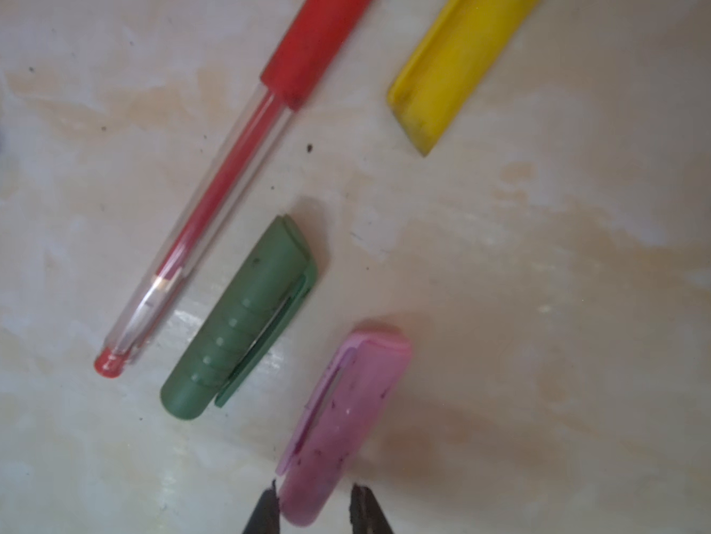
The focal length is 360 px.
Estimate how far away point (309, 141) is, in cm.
8.5
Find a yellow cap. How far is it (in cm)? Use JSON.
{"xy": [458, 60], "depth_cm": 6.8}
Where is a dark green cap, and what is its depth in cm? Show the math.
Location: (240, 326)
Edge pixels: (179, 419), (304, 238)
Span in pixels = sqrt((304 - 179)^2 + (419 - 238)^2) = 220 px
Physical span: about 5.7 cm
Distance from the camera = focal length * physical span / span in pixels = 360 * 5.7 / 220 = 9.3 cm
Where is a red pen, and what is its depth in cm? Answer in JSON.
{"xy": [208, 204], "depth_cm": 9.1}
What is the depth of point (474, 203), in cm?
8.3
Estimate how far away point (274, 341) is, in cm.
9.6
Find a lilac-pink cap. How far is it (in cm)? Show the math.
Location: (343, 419)
Edge pixels: (306, 405), (365, 438)
Span in pixels = sqrt((365 - 306)^2 + (438 - 405)^2) = 68 px
Physical span: about 1.8 cm
Distance from the camera = focal length * physical span / span in pixels = 360 * 1.8 / 68 = 9.5 cm
